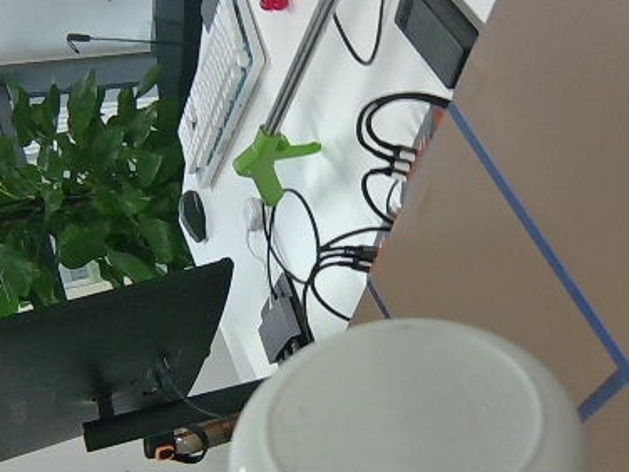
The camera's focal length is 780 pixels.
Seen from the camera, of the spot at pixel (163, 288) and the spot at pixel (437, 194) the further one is the spot at pixel (163, 288).
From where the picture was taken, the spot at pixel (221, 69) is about 118.6 cm away.
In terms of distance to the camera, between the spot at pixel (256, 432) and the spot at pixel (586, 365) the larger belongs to the spot at pixel (586, 365).
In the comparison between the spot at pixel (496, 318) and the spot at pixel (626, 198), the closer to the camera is the spot at pixel (626, 198).
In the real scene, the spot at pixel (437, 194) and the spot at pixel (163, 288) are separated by 42.5 cm, point to point.
